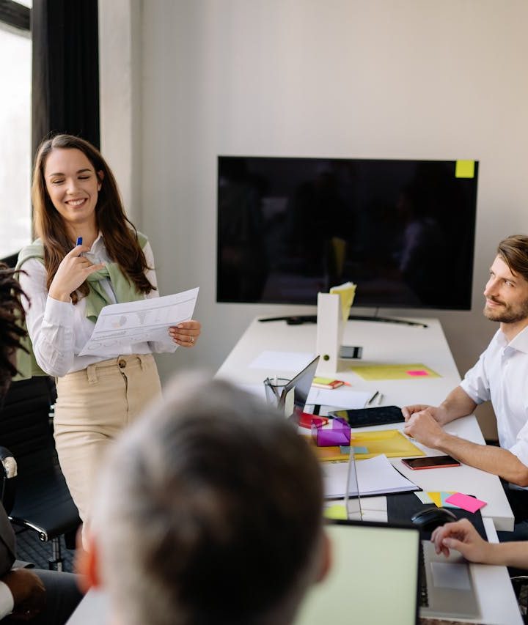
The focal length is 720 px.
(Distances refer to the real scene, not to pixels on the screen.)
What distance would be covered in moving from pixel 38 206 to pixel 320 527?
1882mm

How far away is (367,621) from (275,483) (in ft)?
2.07

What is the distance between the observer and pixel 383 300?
12.3ft

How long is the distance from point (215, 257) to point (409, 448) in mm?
2350

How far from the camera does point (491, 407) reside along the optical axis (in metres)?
4.01

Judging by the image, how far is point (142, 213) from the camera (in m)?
4.11

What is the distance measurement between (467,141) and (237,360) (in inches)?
74.3

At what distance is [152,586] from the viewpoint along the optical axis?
0.54m

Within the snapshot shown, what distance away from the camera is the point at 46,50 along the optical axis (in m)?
3.03

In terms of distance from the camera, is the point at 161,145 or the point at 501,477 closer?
the point at 501,477

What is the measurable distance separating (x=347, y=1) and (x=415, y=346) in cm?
190

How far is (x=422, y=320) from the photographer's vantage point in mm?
3822

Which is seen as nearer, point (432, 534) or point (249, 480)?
point (249, 480)

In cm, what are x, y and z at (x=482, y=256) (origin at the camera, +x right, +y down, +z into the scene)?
(119, -30, 391)

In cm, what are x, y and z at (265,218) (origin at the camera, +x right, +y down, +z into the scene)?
(1, -49, 370)

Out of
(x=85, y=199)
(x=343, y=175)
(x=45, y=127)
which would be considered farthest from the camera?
(x=343, y=175)

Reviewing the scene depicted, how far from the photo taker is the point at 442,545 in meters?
1.37

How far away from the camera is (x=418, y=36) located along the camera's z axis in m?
3.78

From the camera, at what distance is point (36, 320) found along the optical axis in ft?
6.97

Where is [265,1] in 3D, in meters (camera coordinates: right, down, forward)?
(0.01, -1.66, 3.82)

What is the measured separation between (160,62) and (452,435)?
2843 millimetres

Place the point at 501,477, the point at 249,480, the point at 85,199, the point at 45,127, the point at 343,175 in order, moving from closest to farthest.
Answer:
the point at 249,480
the point at 501,477
the point at 85,199
the point at 45,127
the point at 343,175

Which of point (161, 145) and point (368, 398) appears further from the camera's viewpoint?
point (161, 145)
